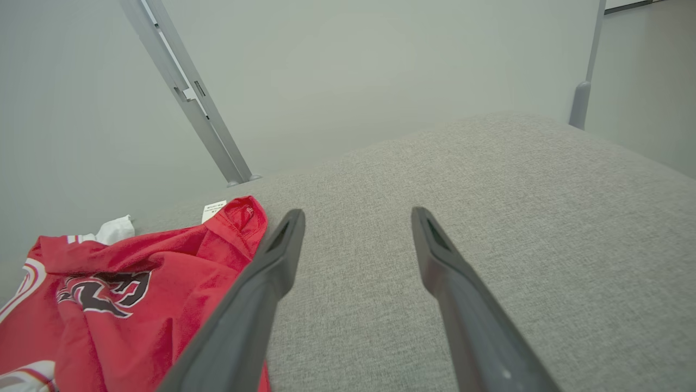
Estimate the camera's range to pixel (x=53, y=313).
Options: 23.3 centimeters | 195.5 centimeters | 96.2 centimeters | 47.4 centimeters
23.3 centimeters
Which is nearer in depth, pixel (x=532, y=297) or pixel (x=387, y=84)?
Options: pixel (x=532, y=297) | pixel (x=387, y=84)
pixel (x=532, y=297)
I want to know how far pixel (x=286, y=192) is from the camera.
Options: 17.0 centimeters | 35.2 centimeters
35.2 centimeters
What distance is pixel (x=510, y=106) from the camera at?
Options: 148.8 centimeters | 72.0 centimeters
72.0 centimeters
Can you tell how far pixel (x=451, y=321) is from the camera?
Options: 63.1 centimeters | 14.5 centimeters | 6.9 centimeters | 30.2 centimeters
6.9 centimeters
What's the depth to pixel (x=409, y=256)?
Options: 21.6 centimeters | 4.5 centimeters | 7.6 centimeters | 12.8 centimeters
21.6 centimeters
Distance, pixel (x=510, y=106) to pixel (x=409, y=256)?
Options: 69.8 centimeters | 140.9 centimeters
69.8 centimeters
